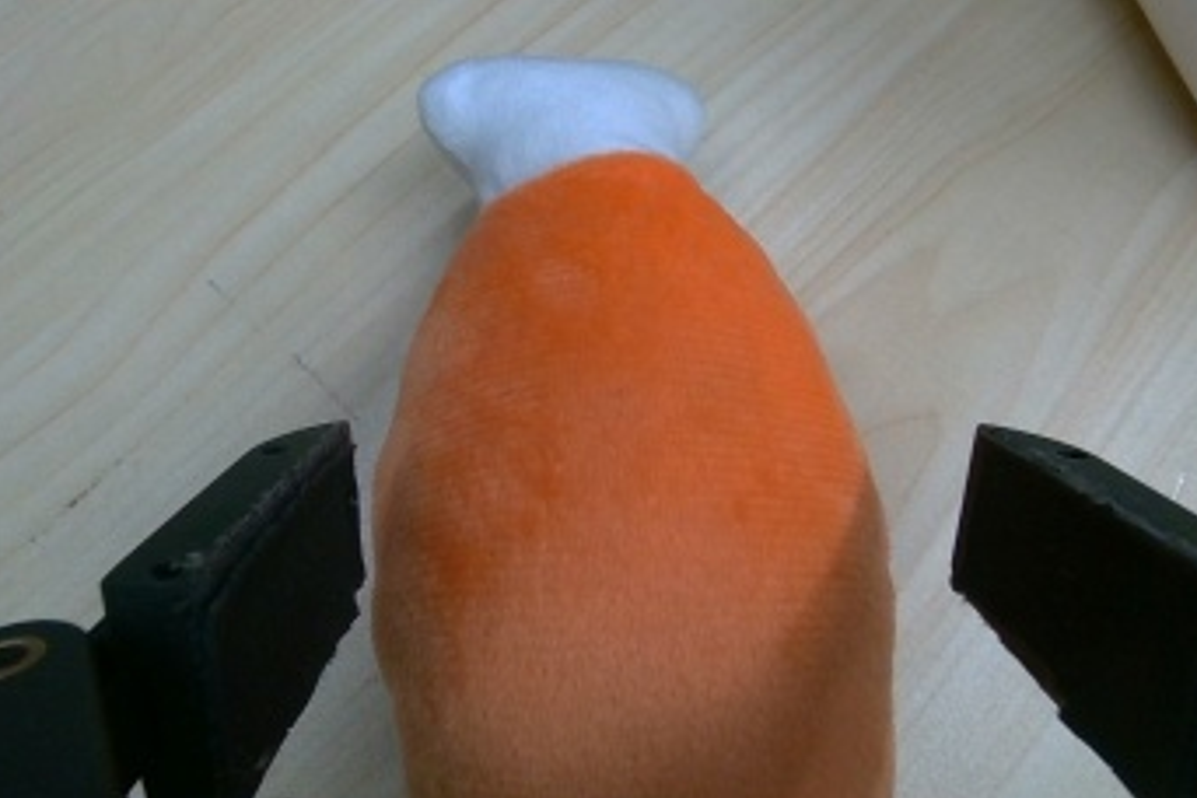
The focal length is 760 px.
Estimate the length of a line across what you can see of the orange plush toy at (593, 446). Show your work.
Physical size ≈ 6.4 cm
Edges: (386, 446), (859, 446)
Size in pixels = 859 - 386 = 473 px
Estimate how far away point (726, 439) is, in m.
0.096
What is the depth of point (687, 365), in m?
0.098
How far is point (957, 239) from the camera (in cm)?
15.9
